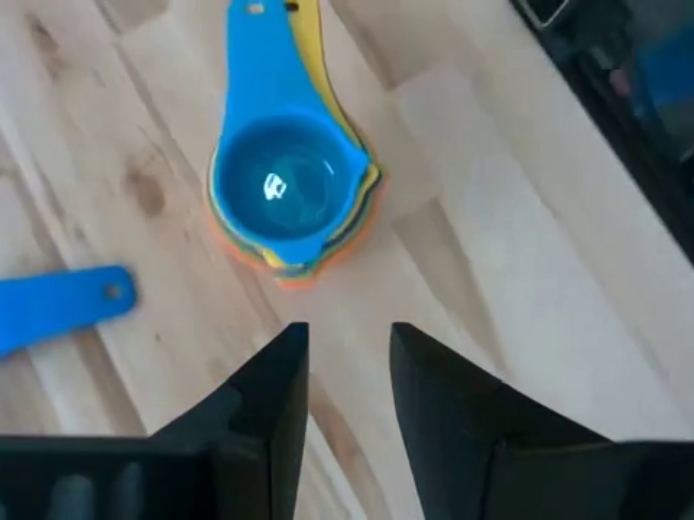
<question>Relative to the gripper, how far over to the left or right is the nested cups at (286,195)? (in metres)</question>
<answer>0.023 m to the left.</answer>
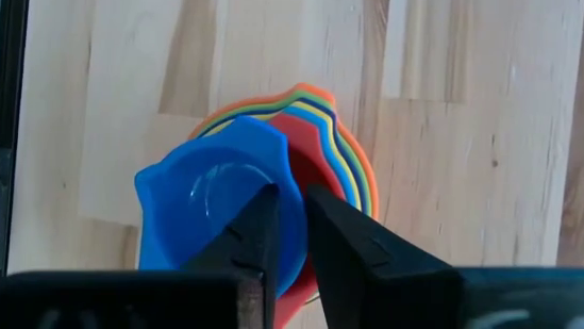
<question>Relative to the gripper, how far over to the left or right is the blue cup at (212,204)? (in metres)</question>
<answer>0.028 m to the left.</answer>
